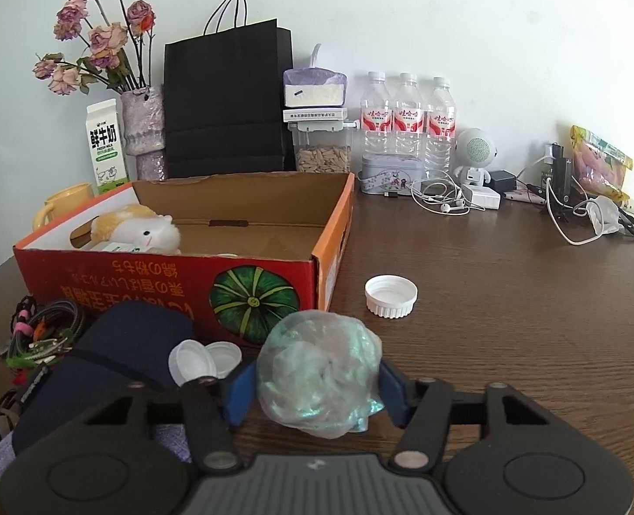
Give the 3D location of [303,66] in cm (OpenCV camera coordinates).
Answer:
(-2.8, -39.9, 59.1)

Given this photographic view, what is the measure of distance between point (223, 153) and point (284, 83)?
0.597 feet

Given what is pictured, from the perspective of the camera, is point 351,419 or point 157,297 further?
point 157,297

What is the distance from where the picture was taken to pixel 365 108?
1.885ft

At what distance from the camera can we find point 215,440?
0.059 m

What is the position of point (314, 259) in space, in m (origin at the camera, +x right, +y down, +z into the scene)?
(-0.001, 0.001, 0.178)

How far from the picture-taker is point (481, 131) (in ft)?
1.800

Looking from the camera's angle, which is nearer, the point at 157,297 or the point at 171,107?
the point at 157,297

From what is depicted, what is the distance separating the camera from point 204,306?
201 millimetres

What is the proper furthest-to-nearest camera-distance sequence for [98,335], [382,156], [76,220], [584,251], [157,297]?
1. [382,156]
2. [584,251]
3. [76,220]
4. [157,297]
5. [98,335]

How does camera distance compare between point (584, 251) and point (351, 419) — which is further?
point (584, 251)

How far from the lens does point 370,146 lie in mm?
591

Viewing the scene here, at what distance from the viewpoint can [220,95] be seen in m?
0.541

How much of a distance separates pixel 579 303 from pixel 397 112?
0.467 meters

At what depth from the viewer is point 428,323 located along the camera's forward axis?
234 millimetres

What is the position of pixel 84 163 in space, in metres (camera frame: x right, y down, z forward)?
(-0.689, -0.299, 0.762)

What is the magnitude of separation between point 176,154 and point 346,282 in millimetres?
507

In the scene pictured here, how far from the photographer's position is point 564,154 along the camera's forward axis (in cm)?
55.0

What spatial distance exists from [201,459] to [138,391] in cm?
3.8

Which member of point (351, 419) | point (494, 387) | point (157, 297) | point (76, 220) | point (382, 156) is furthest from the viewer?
point (382, 156)

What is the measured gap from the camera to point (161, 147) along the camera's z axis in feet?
1.997

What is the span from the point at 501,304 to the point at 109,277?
323 millimetres

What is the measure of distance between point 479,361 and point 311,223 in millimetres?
265
